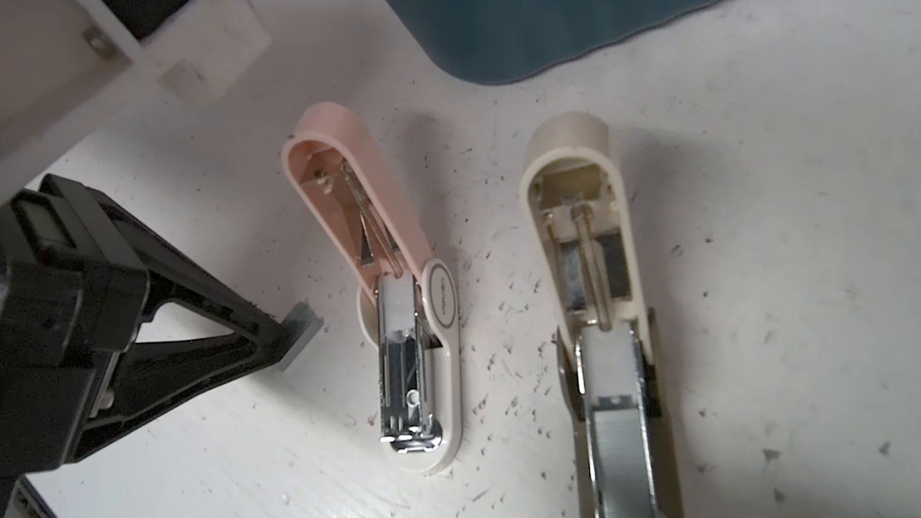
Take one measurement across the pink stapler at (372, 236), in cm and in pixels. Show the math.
Real span: about 10.7 cm
Edges: (325, 103), (452, 457)
Span in pixels = sqrt((452 - 325)^2 + (457 - 103)^2) = 376 px
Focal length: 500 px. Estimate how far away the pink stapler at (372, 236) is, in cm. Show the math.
Depth = focal length * real span / span in pixels = 500 * 10.7 / 376 = 14.2 cm
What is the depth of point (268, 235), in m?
0.230
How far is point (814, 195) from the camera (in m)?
0.147
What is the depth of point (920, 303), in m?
0.130
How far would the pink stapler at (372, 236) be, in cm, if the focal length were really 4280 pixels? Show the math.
Depth = focal length * real span / span in pixels = 4280 * 10.7 / 376 = 121.8 cm
